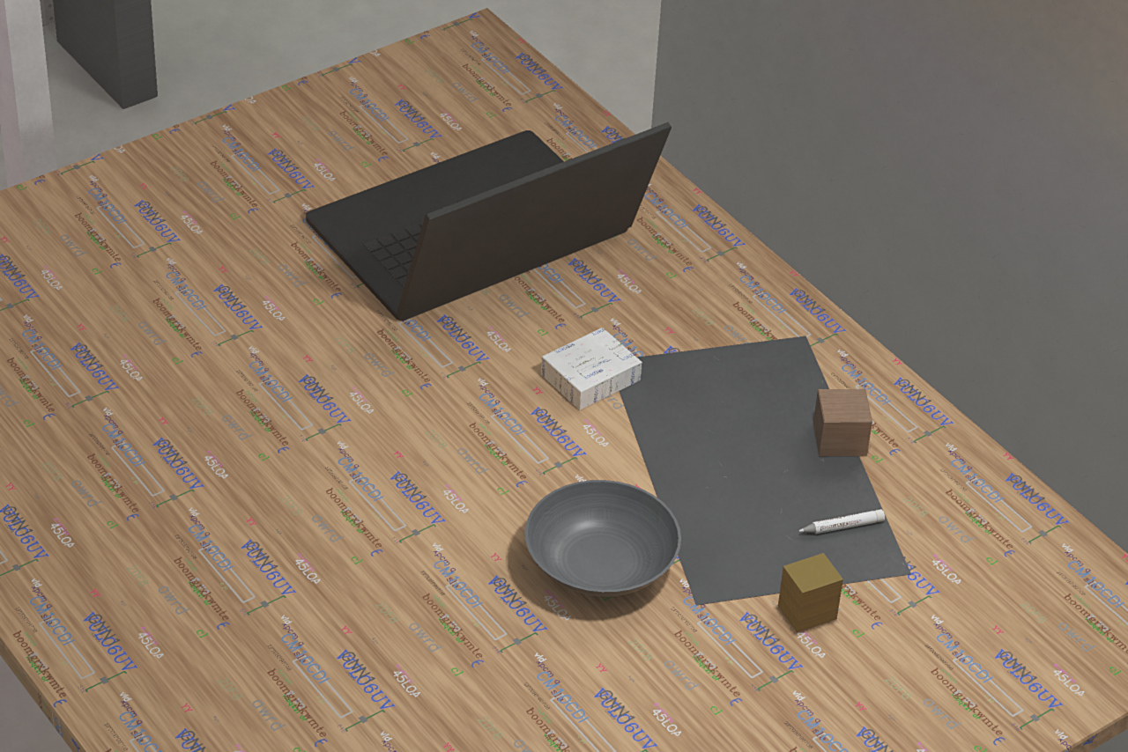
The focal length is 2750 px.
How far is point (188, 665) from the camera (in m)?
2.758
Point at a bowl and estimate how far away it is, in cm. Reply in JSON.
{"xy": [603, 537], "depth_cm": 290.8}
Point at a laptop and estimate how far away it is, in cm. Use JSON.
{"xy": [487, 220], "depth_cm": 306.3}
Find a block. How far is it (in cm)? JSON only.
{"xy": [810, 593], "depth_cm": 279.1}
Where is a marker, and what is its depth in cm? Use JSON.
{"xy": [845, 522], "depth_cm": 292.9}
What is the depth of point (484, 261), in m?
3.145
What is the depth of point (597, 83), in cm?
508.9
